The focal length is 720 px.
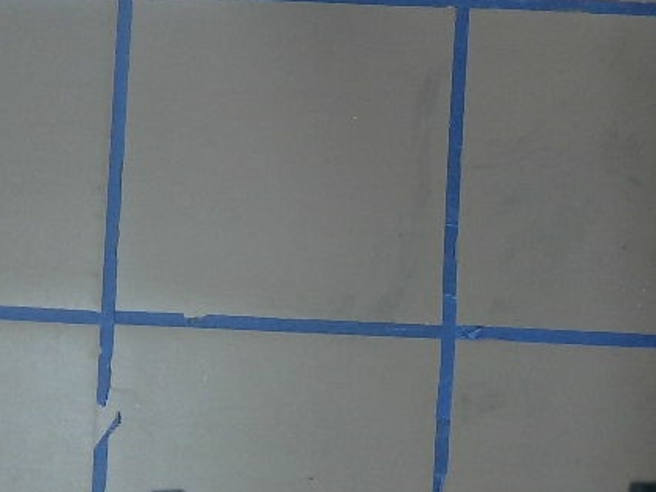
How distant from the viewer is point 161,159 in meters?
0.517

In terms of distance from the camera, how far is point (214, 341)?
0.514 m

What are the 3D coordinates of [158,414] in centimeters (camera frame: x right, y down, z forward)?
(-12.0, 11.9, 51.4)

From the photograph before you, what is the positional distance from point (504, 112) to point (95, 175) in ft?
0.962

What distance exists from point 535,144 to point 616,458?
229mm

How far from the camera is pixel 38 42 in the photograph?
1.708 ft

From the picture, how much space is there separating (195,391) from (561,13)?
0.374 meters

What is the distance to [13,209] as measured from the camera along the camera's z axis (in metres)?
0.520

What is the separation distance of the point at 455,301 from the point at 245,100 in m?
0.206

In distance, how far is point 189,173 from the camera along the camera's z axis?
1.694 feet

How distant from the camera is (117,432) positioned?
1.688ft

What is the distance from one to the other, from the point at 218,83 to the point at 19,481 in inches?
12.41

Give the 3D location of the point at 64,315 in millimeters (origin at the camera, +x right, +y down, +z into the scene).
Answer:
(-186, 49, 517)

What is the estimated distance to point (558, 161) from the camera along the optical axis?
0.508m

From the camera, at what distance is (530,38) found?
510 millimetres

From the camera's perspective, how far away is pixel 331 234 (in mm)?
513

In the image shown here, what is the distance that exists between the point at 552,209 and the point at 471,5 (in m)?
0.156

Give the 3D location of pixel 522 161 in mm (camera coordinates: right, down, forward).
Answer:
(138, -60, 509)
